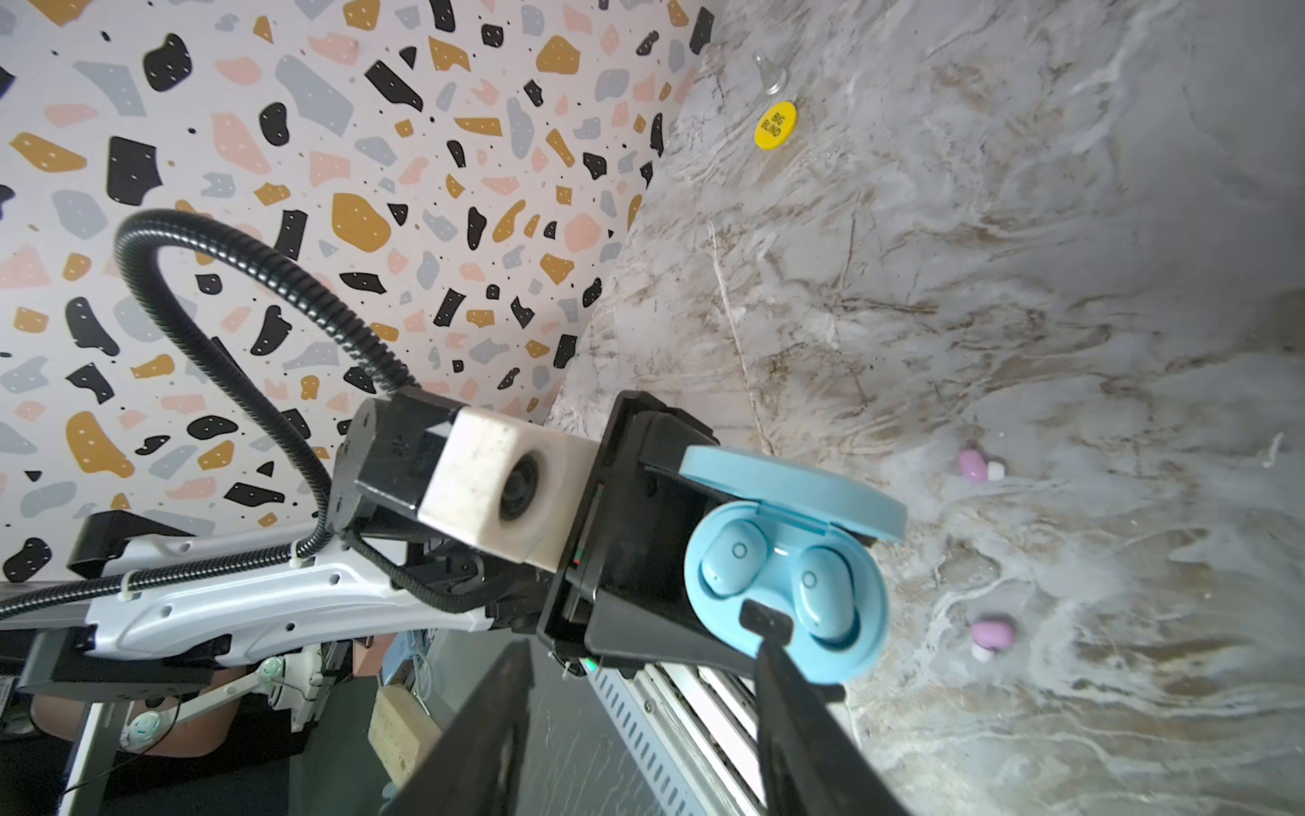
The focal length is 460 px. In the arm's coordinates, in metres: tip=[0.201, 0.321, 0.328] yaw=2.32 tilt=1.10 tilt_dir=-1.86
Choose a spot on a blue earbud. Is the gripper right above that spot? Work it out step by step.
Blue earbud: pixel (736, 556)
Where the gripper would land: (968, 629)
Error right in the picture ~ -0.004 m
Error up in the picture ~ 0.024 m
Picture right, in the arm's axes = (cos(yaw), sin(yaw)) = (cos(2.32), sin(2.32)) = (-0.681, 0.732)
Picture up, in the arm's axes = (-sin(yaw), cos(yaw)) = (-0.732, -0.681)
Move = error right * picture right + error up * picture up = -0.004 * (-0.681, 0.732) + 0.024 * (-0.732, -0.681) = (-0.015, -0.019) m
Target = tip + move = (0.201, 0.321) + (-0.015, -0.019) = (0.186, 0.302) m
Distance to move = sqrt((-0.015)**2 + (-0.019)**2) = 0.024 m
Lined up (within 0.02 m)? 0.024 >= 0.02, so no
